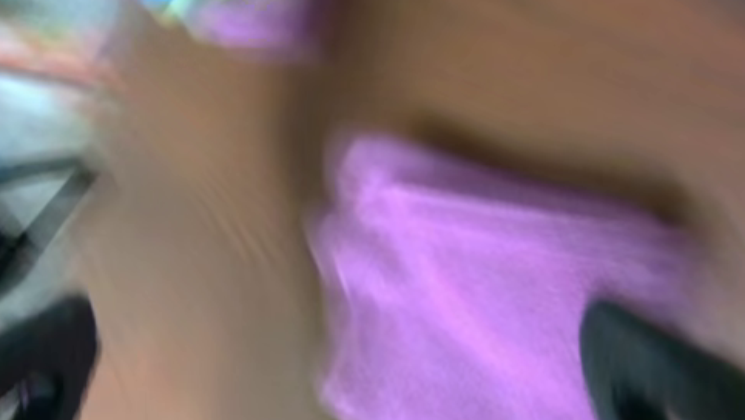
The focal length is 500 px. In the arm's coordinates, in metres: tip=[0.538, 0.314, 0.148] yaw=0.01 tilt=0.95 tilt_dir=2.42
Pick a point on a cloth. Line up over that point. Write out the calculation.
Cloth: at (469, 255)
Spot straight below the gripper: (596, 274)
Offset right in the picture ≈ -0.046 m
Offset up in the picture ≈ 0.004 m
Picture right, in the arm's axes = (cos(yaw), sin(yaw)) = (cos(0.01), sin(0.01)) = (1.000, 0.010)
Picture up, in the arm's axes = (-sin(yaw), cos(yaw)) = (-0.010, 1.000)
Move = offset right × picture right + offset up × picture up = -0.046 × (1.000, 0.010) + 0.004 × (-0.010, 1.000) = (-0.046, 0.004) m
Goal = tip + move = (0.538, 0.314) + (-0.046, 0.004) = (0.492, 0.318) m
Distance to move = √((-0.046)² + 0.004²) = 0.046 m
Already lined up (within 0.02 m)? 0.046 ≥ 0.02, so no
